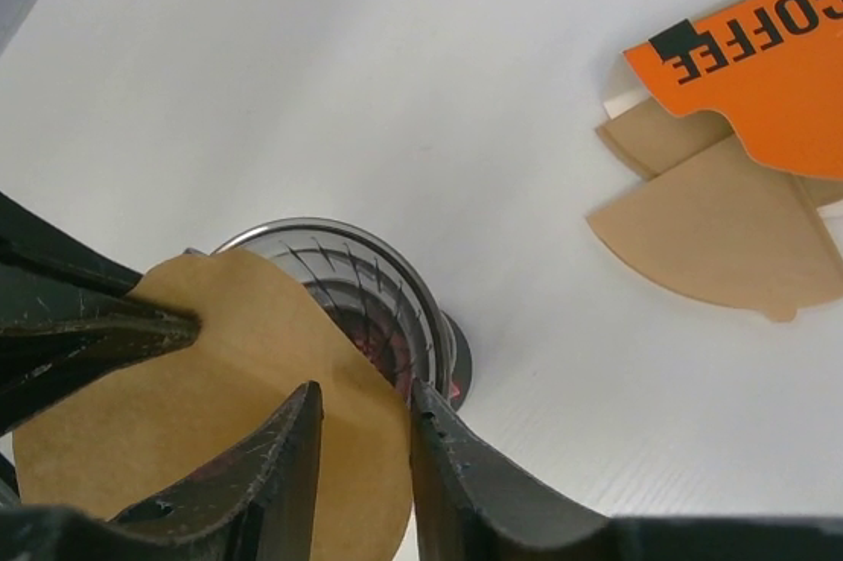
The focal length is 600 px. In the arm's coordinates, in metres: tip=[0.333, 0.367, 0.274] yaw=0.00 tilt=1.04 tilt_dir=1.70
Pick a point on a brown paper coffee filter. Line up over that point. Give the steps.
Brown paper coffee filter: at (723, 231)
Spot straight below the gripper: (380, 395)
Gap right in the picture: about 0.166 m
Gap up in the picture: about 0.101 m
Picture right, in the arm's axes = (cos(yaw), sin(yaw)) = (cos(0.00), sin(0.00)) = (1.000, 0.000)
Picture up, in the arm's axes = (-sin(yaw), cos(yaw)) = (0.000, 1.000)
Move = gap right * picture right + gap up * picture up = 0.166 * (1.000, 0.000) + 0.101 * (0.000, 1.000) = (0.166, 0.101) m
Target = tip + move = (0.333, 0.367) + (0.166, 0.101) = (0.499, 0.468) m
Length of the move = sqrt(0.166^2 + 0.101^2) = 0.194 m
Already lined up (within 0.02 m)? 0.194 >= 0.02, so no
